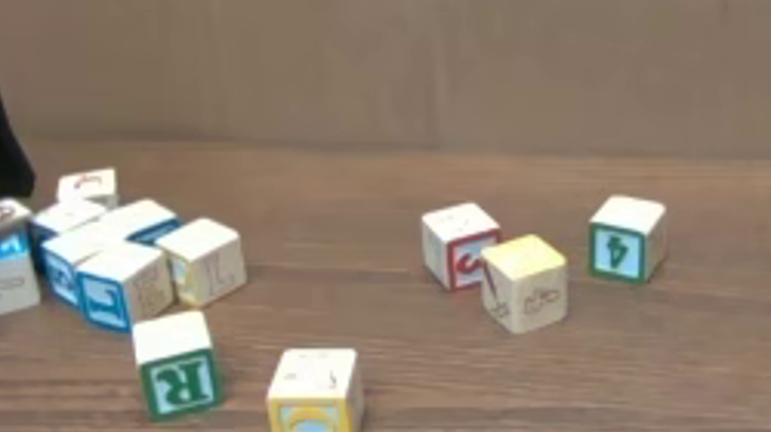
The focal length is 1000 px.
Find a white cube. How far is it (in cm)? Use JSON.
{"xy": [211, 273], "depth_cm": 48.6}
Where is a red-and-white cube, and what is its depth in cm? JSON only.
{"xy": [457, 229], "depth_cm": 48.2}
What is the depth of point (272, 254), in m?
0.532
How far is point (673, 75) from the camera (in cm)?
59.9
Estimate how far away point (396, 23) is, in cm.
62.2
